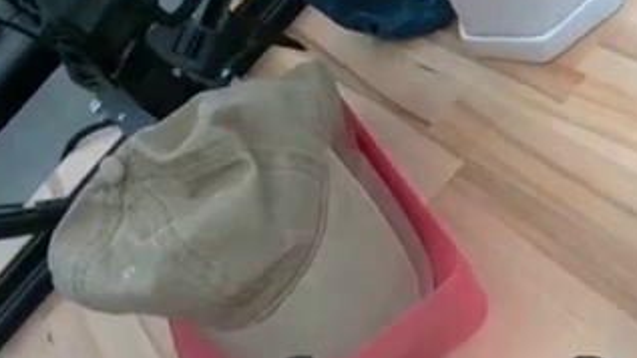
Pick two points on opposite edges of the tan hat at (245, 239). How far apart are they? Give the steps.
True span ≈ 18.1 cm
Edges: (114, 310), (373, 171)
Span in pixels = √((373 - 114)² + (310 - 171)²) = 294 px
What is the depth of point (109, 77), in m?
0.590
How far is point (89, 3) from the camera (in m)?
0.549
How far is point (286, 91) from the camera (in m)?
0.396
